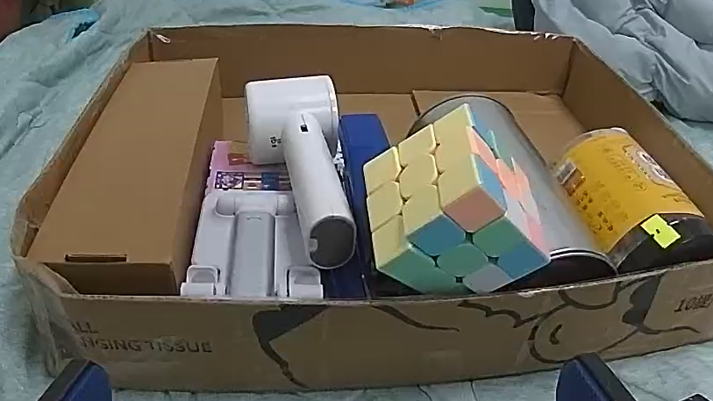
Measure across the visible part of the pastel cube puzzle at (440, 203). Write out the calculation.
Real size ≈ 8.0 cm
Edges: (405, 141), (491, 292)
Size in pixels = √((491 − 405)² + (292 − 141)²) = 174 px
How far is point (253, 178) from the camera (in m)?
0.366
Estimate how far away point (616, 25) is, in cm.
57.8
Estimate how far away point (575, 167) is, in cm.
31.8
